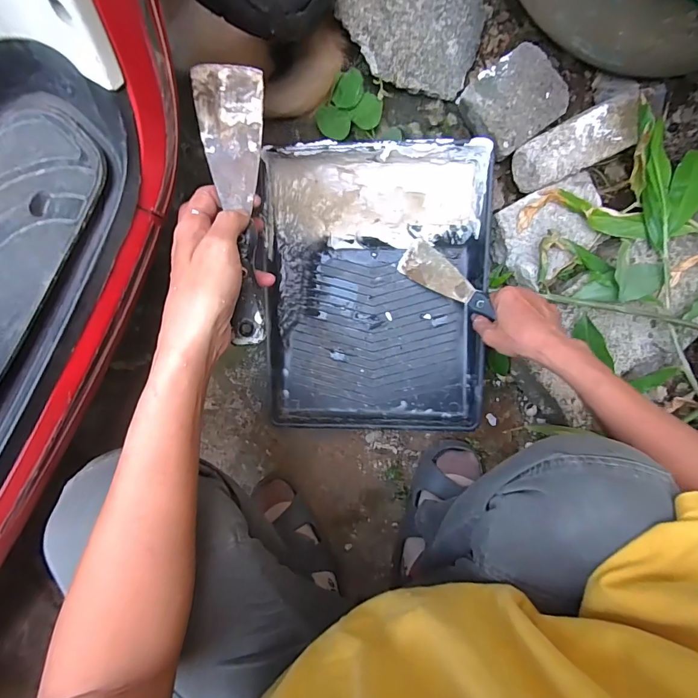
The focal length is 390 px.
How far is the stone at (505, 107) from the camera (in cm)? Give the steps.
Edges: (470, 130), (554, 68)
Physical span ≈ 14.4 cm
Apparent span = √((554 − 470)² + (130 − 68)²) = 104 px
Distance = focal length × physical span ÷ apparent span = 390 × 14.4 ÷ 104 = 54.0 cm
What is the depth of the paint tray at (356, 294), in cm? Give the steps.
Edges: (376, 142), (376, 428)
Physical span ≈ 37.0 cm
Apparent span = 428 − 142 = 286 px
Distance = focal length × physical span ÷ apparent span = 390 × 37.0 ÷ 286 = 50.5 cm
